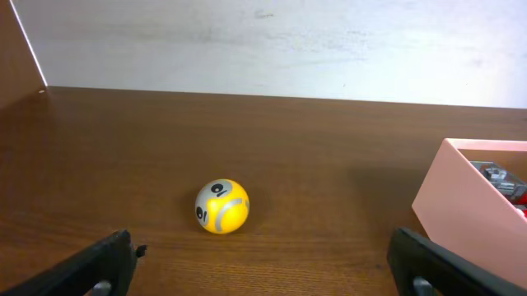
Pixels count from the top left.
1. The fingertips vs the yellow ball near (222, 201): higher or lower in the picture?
Lower.
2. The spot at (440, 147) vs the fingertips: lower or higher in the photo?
Higher.
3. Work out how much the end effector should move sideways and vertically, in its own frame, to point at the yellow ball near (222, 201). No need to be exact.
Left by 4 centimetres, then down by 9 centimetres.
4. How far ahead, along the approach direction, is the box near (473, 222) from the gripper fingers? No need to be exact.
Approximately 11 centimetres.
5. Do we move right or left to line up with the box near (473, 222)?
Right.
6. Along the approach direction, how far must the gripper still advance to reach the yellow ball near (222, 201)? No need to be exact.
Approximately 15 centimetres.
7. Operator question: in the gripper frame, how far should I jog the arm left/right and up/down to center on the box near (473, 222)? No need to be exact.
Right by 19 centimetres, then down by 9 centimetres.
